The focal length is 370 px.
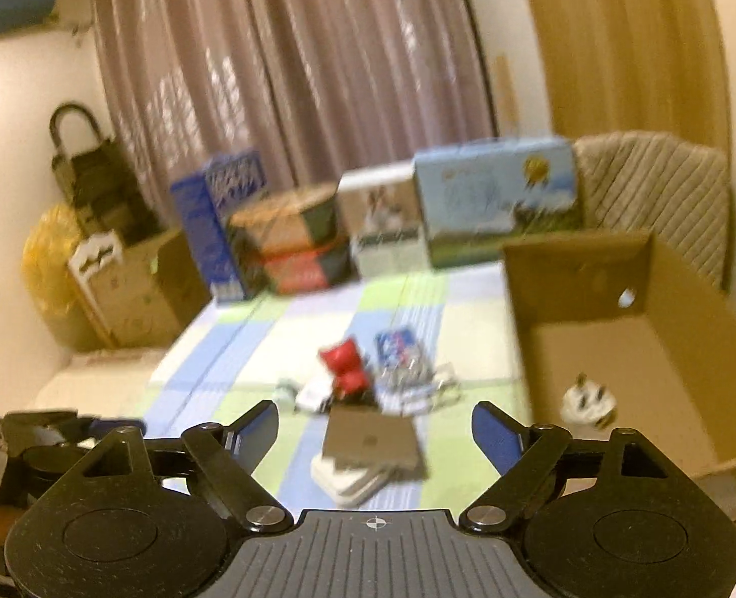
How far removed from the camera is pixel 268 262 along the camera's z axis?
2.156ft

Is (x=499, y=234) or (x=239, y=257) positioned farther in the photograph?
(x=239, y=257)

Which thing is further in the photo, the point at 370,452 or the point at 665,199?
the point at 665,199

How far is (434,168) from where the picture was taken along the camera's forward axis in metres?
0.557

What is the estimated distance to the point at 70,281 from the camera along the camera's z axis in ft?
3.889

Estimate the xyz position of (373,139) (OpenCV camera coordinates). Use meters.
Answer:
(0.019, -0.659, 1.461)

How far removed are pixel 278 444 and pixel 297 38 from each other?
1511mm

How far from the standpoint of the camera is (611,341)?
39.5 centimetres

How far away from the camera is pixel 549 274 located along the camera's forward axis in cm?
41.5

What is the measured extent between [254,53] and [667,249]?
5.267ft

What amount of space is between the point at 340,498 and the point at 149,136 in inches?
77.73

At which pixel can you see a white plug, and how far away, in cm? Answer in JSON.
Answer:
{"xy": [588, 401], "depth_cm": 30.6}

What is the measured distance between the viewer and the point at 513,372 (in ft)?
1.333

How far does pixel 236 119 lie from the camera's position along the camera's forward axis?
148.8 centimetres

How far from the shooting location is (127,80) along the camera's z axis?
4.658 feet

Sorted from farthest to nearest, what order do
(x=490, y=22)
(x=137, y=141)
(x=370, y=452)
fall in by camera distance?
1. (x=137, y=141)
2. (x=490, y=22)
3. (x=370, y=452)

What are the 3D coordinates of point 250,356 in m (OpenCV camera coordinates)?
(-0.182, 0.088, 0.560)

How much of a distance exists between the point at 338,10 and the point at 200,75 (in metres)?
0.683
